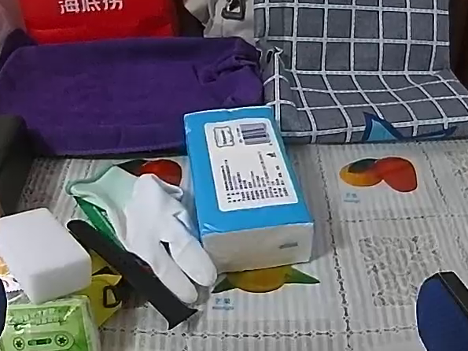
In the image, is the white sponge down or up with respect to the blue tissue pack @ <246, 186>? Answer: down
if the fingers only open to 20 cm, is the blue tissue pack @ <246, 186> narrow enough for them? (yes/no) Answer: yes
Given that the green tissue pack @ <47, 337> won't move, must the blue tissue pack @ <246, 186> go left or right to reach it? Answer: left
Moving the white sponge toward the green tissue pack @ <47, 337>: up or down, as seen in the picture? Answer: down
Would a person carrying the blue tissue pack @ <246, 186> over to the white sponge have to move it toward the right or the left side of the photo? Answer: left
